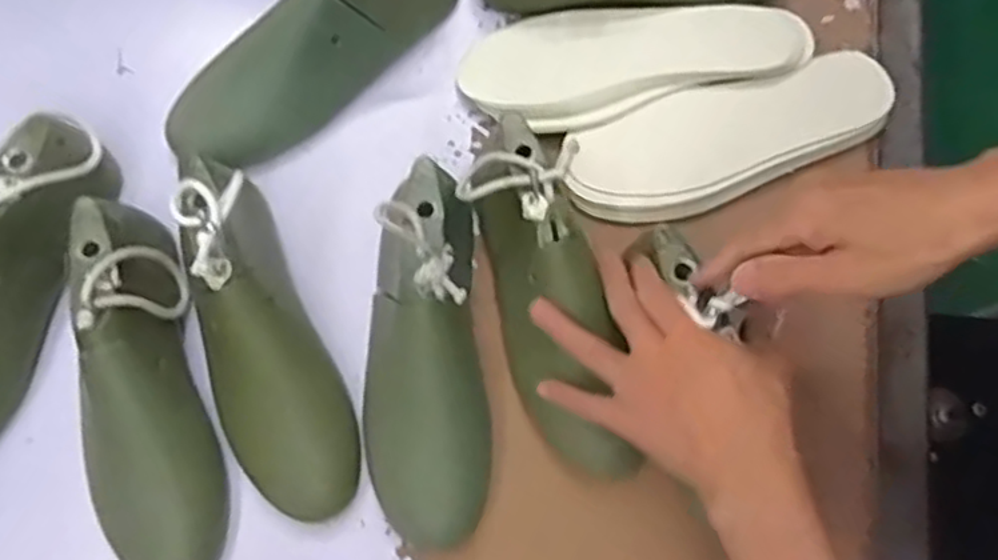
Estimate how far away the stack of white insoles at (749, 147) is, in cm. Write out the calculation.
Opposite edges: (574, 202), (885, 70)
True size ≈ 24.1 cm
Apparent size = √((885 − 574)² + (202 − 70)²) = 338 px
Focal length ≈ 810 px
Distance from the camera = focal length × true size ÷ apparent size = 810 × 24.1 ÷ 338 = 57.8 cm
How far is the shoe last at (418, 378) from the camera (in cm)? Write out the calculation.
Opposite edges: (428, 155), (425, 551)
True size ≈ 24.7 cm
Apparent size = √((428 − 425)² + (551 − 155)²) = 396 px
Distance from the camera = focal length × true size ÷ apparent size = 810 × 24.7 ÷ 396 = 50.5 cm
